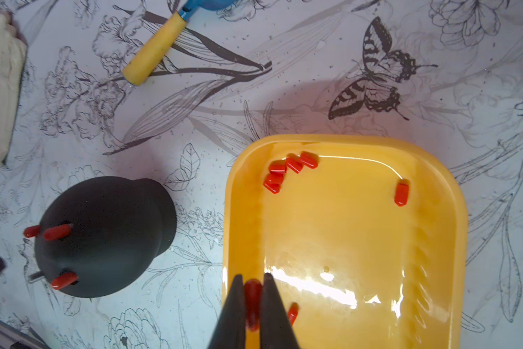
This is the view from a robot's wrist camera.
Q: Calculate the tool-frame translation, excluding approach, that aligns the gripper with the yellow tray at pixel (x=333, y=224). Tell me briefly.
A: Shift 79 millimetres right and 74 millimetres down.
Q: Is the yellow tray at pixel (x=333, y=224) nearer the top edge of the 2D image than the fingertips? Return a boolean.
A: True.
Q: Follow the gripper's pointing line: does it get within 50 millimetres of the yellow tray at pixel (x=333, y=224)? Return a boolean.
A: false
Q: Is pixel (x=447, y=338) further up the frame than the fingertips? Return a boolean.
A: False.
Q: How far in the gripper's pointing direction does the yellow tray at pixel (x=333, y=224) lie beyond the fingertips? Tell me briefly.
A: The yellow tray at pixel (x=333, y=224): 117 millimetres.
